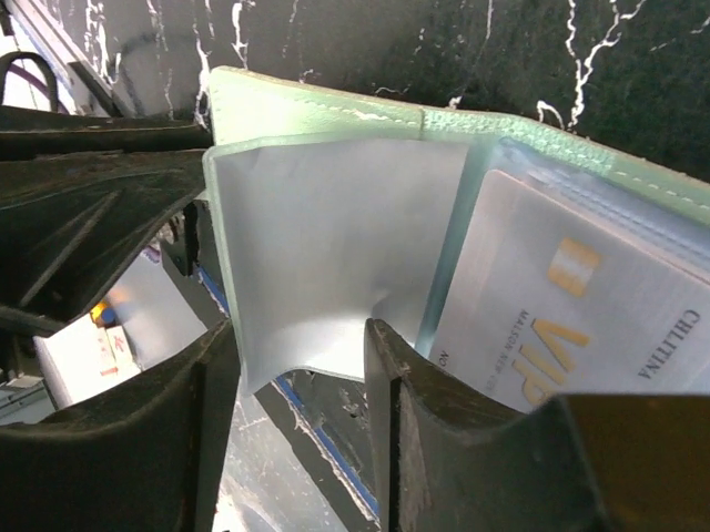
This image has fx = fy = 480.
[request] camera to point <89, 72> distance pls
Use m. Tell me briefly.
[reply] Point <89, 72> appears at a camera distance of 0.352 m.
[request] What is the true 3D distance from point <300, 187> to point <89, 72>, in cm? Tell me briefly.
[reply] The 3D distance between point <300, 187> and point <89, 72> comes to 32.1 cm.
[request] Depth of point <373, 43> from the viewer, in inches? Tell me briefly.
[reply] Point <373, 43> lies at roughly 5.3 in from the camera.
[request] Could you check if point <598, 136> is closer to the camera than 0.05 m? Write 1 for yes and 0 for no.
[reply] 0
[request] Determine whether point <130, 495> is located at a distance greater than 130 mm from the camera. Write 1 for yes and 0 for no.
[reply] 0
